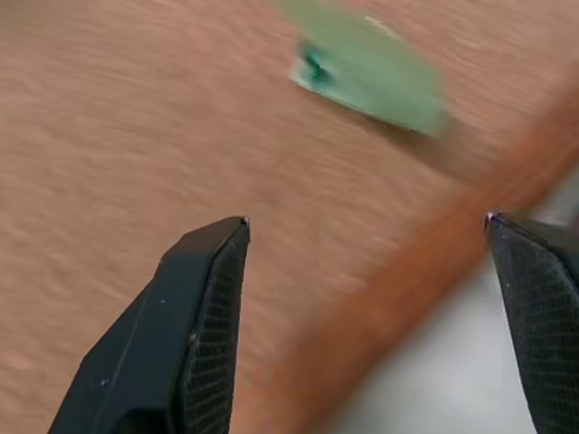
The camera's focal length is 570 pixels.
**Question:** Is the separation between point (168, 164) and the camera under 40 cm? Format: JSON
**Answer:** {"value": true}

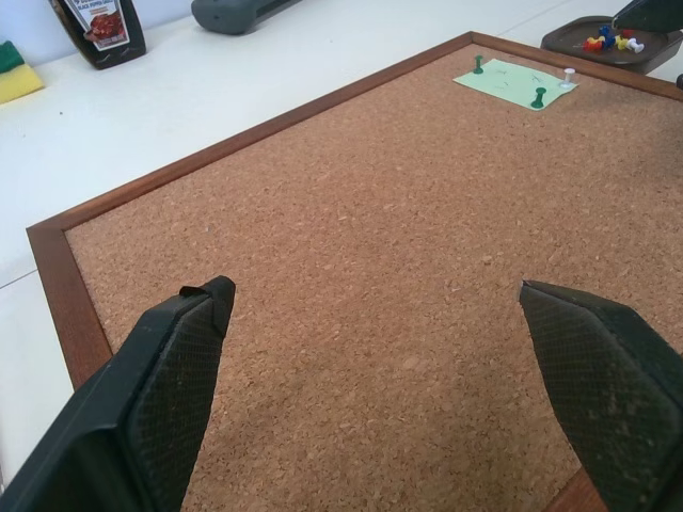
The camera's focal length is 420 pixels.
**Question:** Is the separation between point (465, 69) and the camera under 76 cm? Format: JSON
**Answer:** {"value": true}

